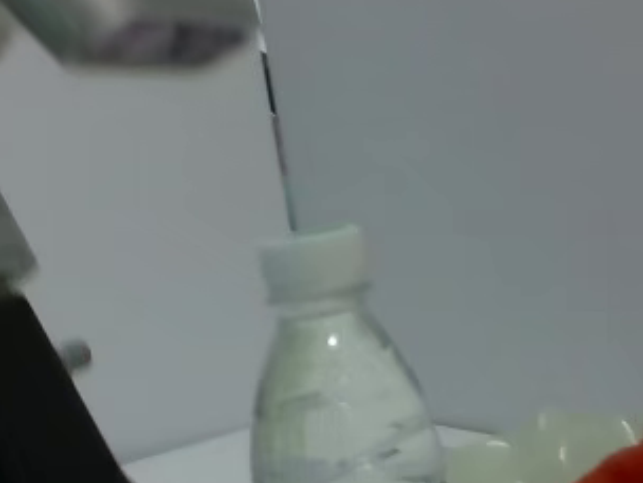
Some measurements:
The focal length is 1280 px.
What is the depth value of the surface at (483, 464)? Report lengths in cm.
Depth: 58.3 centimeters.

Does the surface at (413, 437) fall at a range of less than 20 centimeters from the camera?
no

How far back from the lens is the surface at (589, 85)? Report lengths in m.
Close to 0.692 meters.

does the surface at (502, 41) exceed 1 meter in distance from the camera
no

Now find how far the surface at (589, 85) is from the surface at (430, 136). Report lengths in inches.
~5.5 inches

